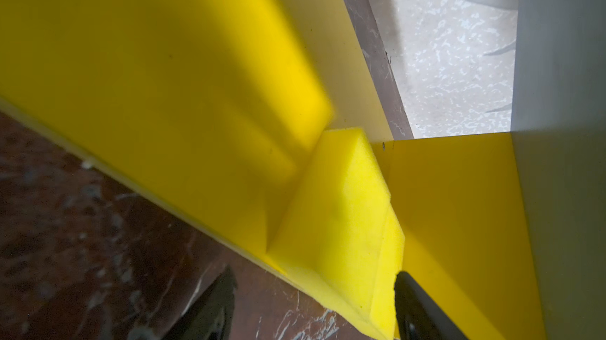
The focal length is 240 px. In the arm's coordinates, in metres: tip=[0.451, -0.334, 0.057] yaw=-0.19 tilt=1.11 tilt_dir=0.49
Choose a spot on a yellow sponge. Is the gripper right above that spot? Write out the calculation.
Yellow sponge: pixel (335, 218)
Going straight down, the gripper lands at: (237, 267)
Offset right in the image ≈ 0.025 m
Offset up in the image ≈ 0.022 m
Image right, in the arm's axes = (cos(yaw), sin(yaw)) = (cos(-0.19), sin(-0.19)) = (0.982, -0.189)
Image up, in the arm's axes = (-sin(yaw), cos(yaw)) = (0.189, 0.982)
Move = offset right · image right + offset up · image up = 0.025 · (0.982, -0.189) + 0.022 · (0.189, 0.982) = (0.029, 0.017) m
Goal = tip + move = (0.451, -0.334) + (0.029, 0.017) = (0.480, -0.317) m
Length of the move = √(0.029² + 0.017²) = 0.034 m
Lined up (within 0.02 m)? 0.034 ≥ 0.02, so no
